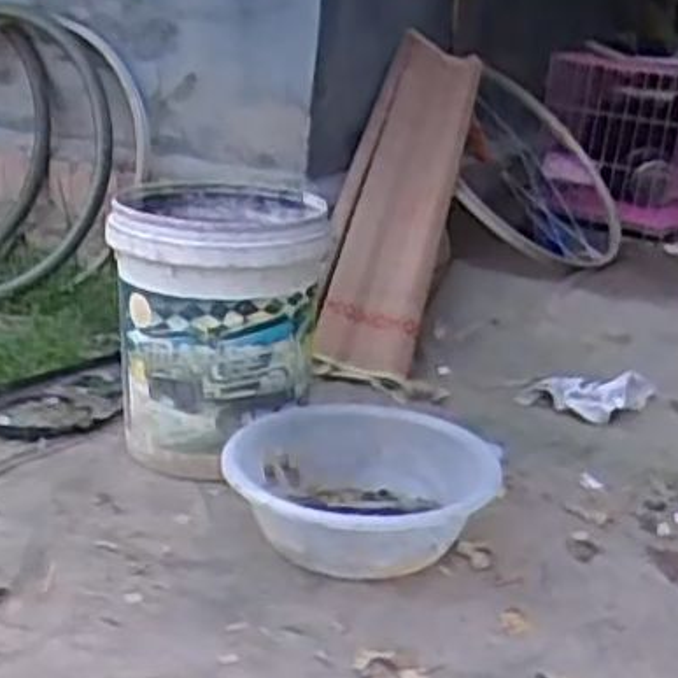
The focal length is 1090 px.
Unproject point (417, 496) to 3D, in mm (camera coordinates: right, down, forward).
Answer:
(105, 210, 1441)

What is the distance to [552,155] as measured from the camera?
85.18 inches

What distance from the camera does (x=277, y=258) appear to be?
1360mm

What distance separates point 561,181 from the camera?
6.940ft

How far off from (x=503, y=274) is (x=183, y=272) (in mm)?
737

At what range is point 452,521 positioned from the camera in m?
1.25

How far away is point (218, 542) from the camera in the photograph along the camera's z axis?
1.32 meters

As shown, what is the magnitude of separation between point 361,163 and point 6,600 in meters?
0.89

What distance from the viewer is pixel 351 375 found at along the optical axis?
1.78m

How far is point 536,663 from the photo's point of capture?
44.67 inches

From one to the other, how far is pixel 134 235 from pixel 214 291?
0.425 feet

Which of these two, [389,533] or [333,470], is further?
[333,470]

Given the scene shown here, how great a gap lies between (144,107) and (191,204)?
0.47 meters

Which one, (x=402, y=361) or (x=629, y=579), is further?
(x=402, y=361)

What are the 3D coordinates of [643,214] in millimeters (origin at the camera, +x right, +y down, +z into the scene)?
(607, -247, 2166)

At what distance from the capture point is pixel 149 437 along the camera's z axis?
146.0cm

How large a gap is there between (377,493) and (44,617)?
0.46m

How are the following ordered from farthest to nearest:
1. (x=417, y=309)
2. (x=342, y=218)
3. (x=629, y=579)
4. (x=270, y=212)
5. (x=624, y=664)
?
(x=417, y=309) > (x=342, y=218) > (x=270, y=212) > (x=629, y=579) > (x=624, y=664)

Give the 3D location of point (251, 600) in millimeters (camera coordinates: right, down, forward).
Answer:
(-97, 290, 1203)

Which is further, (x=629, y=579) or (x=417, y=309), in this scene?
(x=417, y=309)

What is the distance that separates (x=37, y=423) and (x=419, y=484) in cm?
58.2

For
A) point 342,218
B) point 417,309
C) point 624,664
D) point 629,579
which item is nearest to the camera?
point 624,664

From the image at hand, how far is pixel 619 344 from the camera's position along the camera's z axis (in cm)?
177.8
